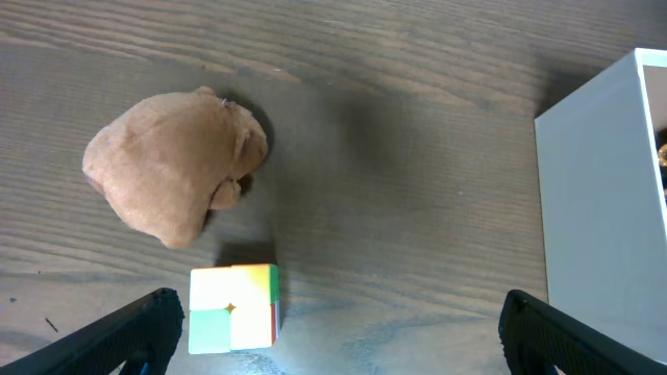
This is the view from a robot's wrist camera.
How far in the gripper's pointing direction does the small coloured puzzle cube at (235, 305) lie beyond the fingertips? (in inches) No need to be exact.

Approx. 3 inches.

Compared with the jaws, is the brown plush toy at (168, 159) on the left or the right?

left

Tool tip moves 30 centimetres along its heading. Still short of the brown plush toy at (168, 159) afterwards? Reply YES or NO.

NO

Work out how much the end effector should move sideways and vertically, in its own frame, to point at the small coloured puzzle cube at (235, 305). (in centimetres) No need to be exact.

You'd move 6 centimetres left and 8 centimetres down.

